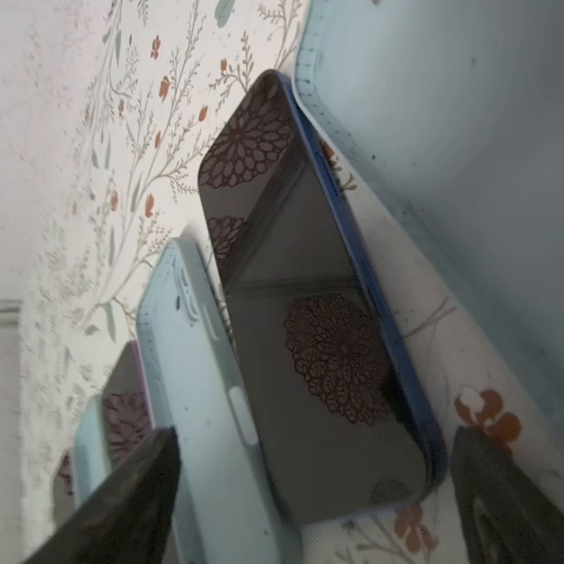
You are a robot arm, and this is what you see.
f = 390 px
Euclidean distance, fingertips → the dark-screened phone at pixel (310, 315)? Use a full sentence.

From the end effector fingertips to the dark-screened phone at pixel (310, 315) it is 4 cm.

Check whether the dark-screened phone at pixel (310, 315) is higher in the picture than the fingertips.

Yes.

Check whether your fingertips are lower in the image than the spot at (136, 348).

Yes.

